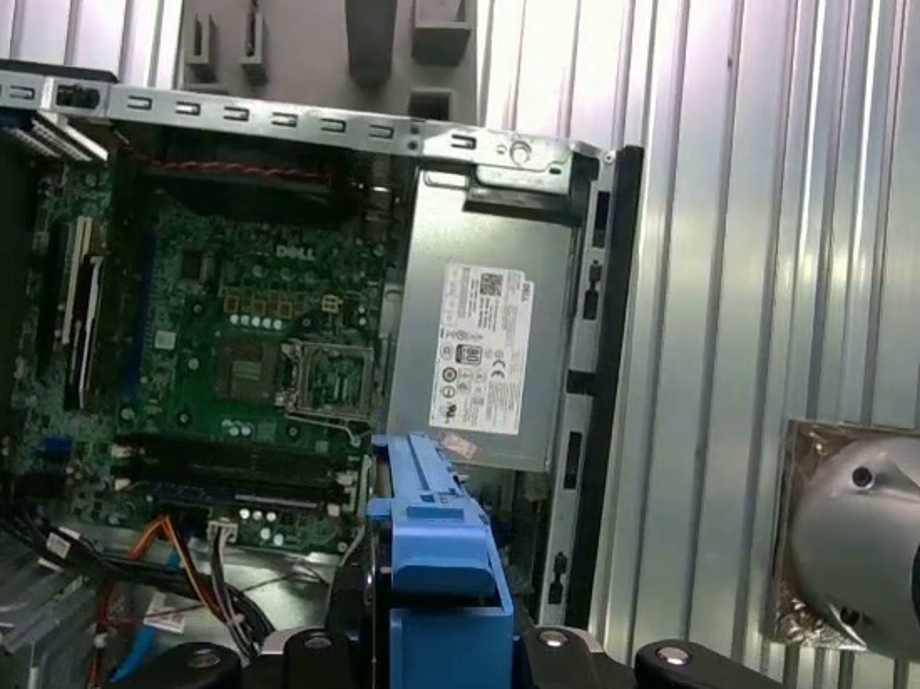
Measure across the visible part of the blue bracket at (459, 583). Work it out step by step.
Physical span ≈ 2.1 cm
Endpoints: (391, 590), (504, 579)
Span in the image = sqrt((504 - 391)^2 + (590 - 579)^2) = 114 px
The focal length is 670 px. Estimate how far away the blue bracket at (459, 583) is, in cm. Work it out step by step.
Depth = focal length * physical span / span in the image = 670 * 2.1 / 114 = 12.3 cm
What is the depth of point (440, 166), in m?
0.312
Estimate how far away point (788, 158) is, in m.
0.482
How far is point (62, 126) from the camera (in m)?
0.379
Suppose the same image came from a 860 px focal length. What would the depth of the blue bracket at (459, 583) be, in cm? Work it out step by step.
Depth = focal length * physical span / span in the image = 860 * 2.1 / 114 = 15.8 cm
